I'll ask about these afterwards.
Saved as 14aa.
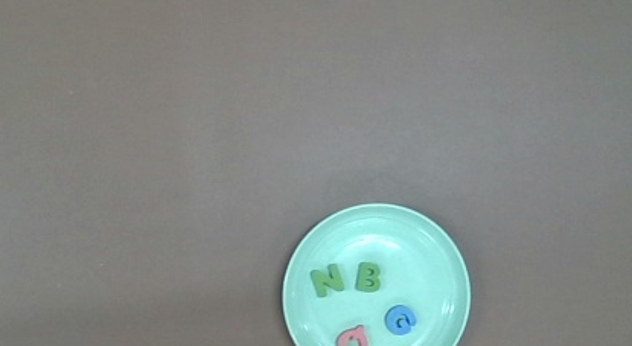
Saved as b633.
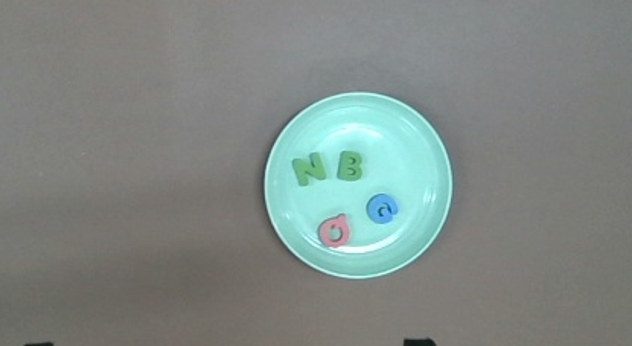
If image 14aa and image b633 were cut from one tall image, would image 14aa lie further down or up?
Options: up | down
up
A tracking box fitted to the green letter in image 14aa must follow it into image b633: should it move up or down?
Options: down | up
up
